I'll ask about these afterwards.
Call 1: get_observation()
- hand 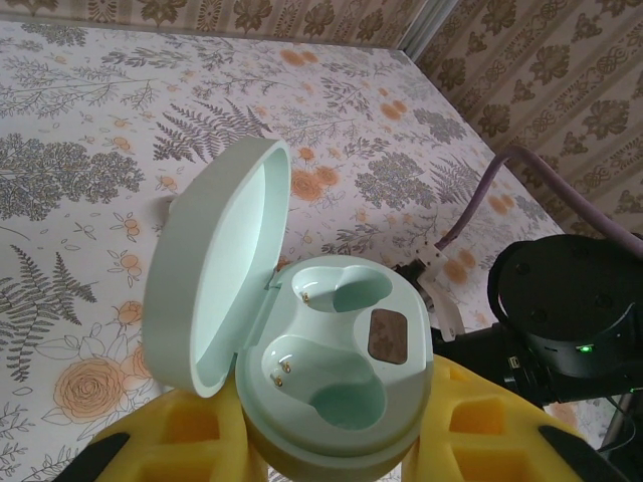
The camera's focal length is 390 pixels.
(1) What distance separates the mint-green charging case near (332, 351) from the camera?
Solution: About 8.2 centimeters.
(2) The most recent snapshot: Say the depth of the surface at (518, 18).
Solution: About 72.8 centimeters.
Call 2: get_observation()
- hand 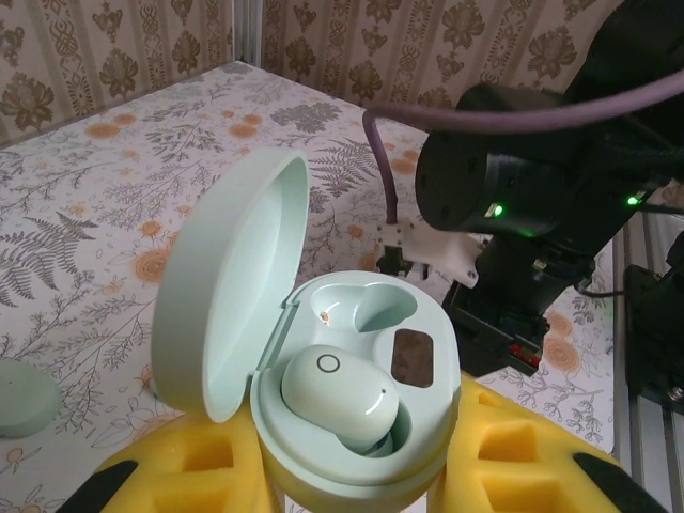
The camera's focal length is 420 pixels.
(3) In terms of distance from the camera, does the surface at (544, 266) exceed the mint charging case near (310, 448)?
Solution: Yes.
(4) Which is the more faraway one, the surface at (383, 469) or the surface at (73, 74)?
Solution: The surface at (73, 74).
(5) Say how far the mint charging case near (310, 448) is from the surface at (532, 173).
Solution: About 16.4 centimeters.
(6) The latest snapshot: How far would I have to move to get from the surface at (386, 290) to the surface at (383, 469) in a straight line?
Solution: About 5.0 centimeters.
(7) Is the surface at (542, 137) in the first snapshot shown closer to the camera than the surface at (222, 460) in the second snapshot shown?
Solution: No.
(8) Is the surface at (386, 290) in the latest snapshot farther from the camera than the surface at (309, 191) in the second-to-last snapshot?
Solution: No.
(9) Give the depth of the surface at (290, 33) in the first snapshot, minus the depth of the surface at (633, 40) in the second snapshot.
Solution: 48.1 centimeters.
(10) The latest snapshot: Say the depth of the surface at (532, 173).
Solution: About 18.9 centimeters.
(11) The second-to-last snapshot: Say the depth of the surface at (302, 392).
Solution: About 7.9 centimeters.
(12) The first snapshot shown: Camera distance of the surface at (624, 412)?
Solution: About 49.0 centimeters.
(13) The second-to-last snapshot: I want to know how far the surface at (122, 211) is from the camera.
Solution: About 33.6 centimeters.
